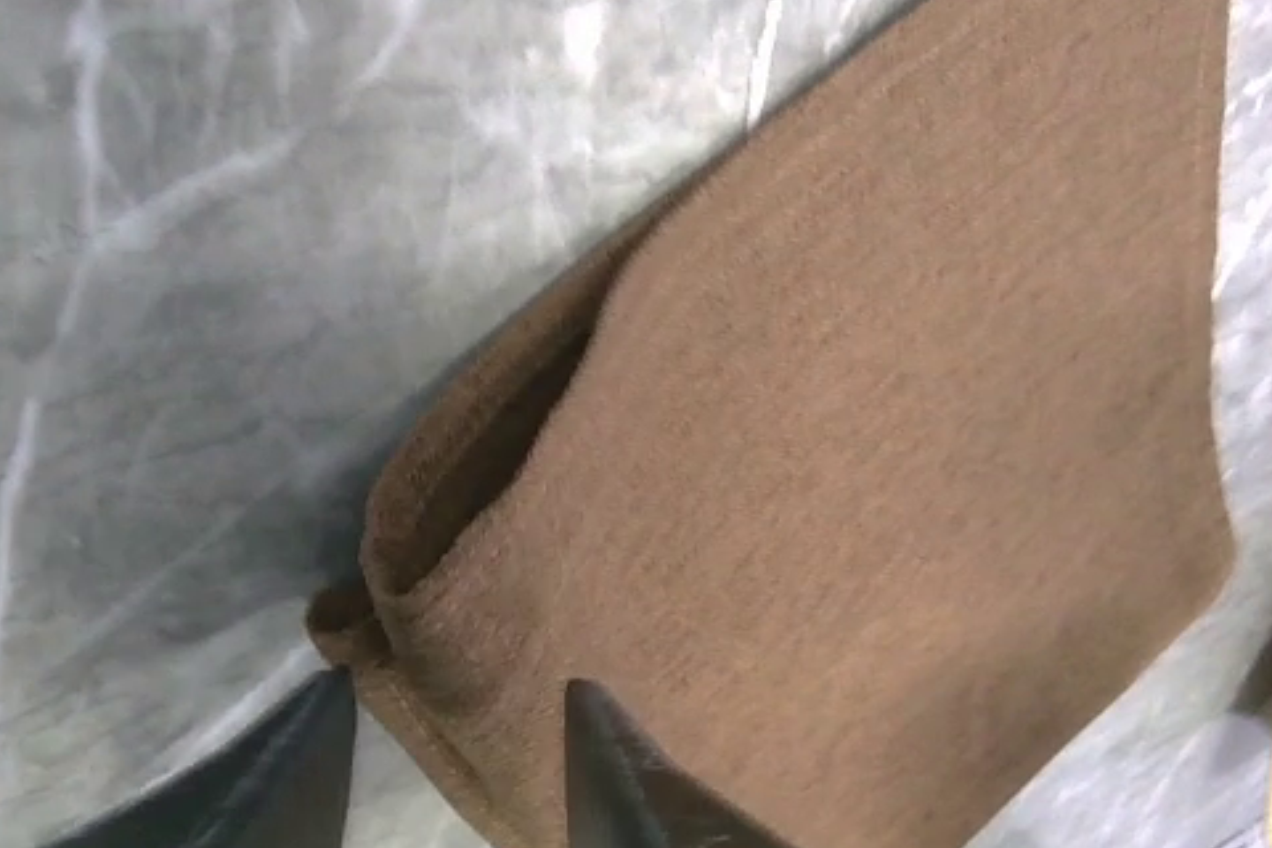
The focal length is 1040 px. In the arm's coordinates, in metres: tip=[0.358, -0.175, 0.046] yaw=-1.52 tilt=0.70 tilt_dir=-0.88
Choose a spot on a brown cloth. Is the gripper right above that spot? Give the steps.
Brown cloth: pixel (857, 496)
Spot straight below the gripper: (416, 656)
Error right in the picture ≈ 0.120 m
Error up in the picture ≈ -0.008 m (measured in the arm's xy plane; from this camera angle, the point appears above the landing spot)
Picture right, in the arm's axes = (cos(yaw), sin(yaw)) = (cos(-1.52), sin(-1.52)) = (0.051, -0.999)
Picture up, in the arm's axes = (-sin(yaw), cos(yaw)) = (0.999, 0.051)
Move = error right * picture right + error up * picture up = 0.120 * (0.051, -0.999) + (-0.008) * (0.999, 0.051) = (-0.002, -0.120) m
Goal = tip + move = (0.358, -0.175) + (-0.002, -0.120) = (0.356, -0.295) m
Distance to move = sqrt((-0.002)^2 + (-0.120)^2) = 0.120 m
Lined up (within 0.02 m)? 0.120 >= 0.02, so no
